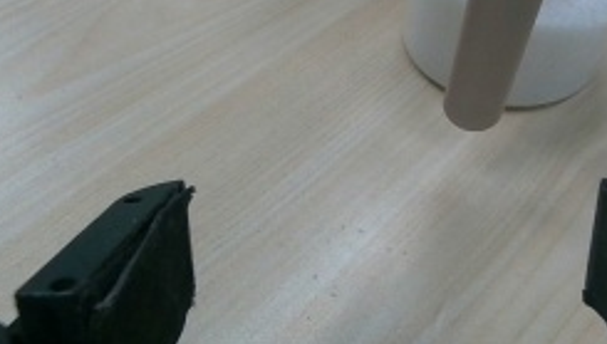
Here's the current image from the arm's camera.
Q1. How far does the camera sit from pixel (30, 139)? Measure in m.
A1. 0.192 m, roughly.

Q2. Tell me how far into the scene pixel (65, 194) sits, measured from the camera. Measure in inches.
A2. Its depth is about 7.0 in.

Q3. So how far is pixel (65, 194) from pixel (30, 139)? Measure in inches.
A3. Roughly 1.2 in.

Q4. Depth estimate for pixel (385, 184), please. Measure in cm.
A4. Roughly 17.7 cm.

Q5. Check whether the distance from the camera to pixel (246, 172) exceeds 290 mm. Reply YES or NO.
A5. NO

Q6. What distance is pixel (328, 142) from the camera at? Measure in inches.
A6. Maybe 7.4 in.

